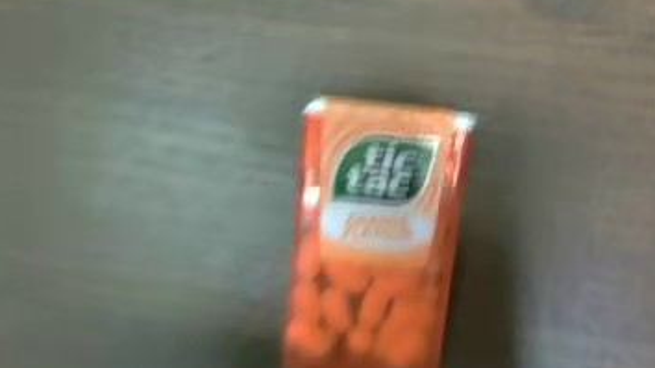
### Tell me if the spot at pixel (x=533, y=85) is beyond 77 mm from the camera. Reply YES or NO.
YES

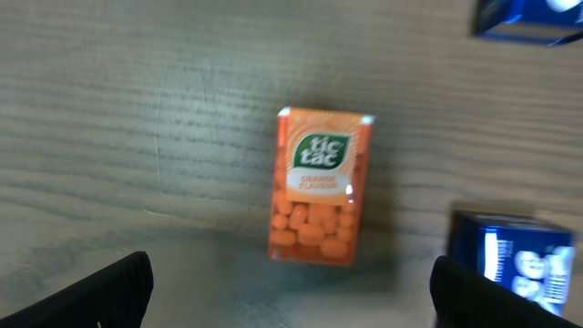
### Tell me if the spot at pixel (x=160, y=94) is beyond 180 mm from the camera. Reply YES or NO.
NO

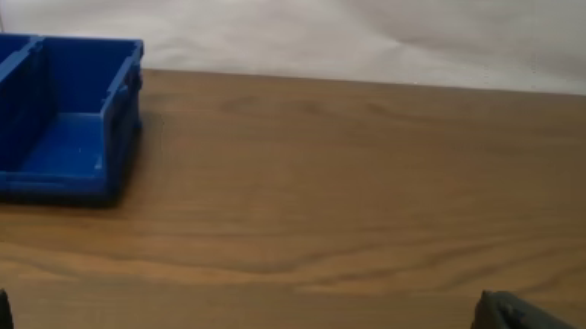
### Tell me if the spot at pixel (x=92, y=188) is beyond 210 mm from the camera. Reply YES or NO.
YES

